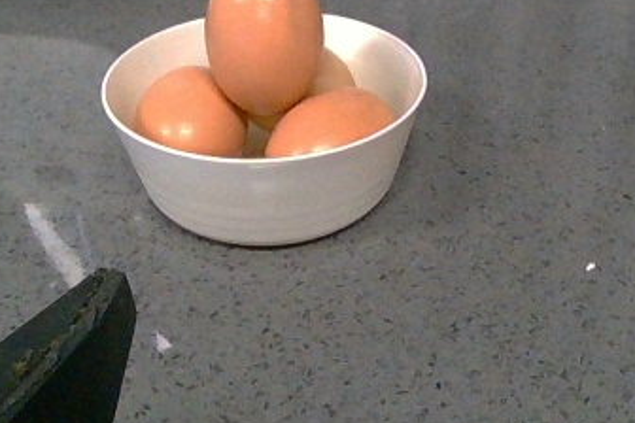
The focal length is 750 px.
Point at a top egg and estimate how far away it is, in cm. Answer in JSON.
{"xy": [263, 29], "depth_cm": 26.0}
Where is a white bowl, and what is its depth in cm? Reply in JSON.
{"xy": [293, 199], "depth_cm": 24.7}
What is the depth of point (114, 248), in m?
0.267
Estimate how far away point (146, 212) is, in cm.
28.6
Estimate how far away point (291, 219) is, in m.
0.254
